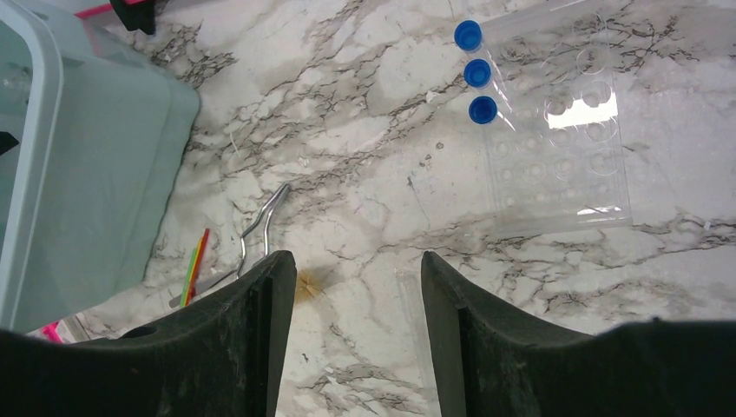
To push the pale teal plastic bin at [88, 173] off the nearer of the photo's left and right edges, which side of it do I poke, left or right?
A: left B: right
B
Is a rightward sweep from the image centre the one that risks meeting the pale teal plastic bin at [88, 173]?
A: no B: yes
A
Which side of the brown bristle brush at [307, 281] is its near side to the gripper, right or left, as the camera sees it?
A: right B: left
A
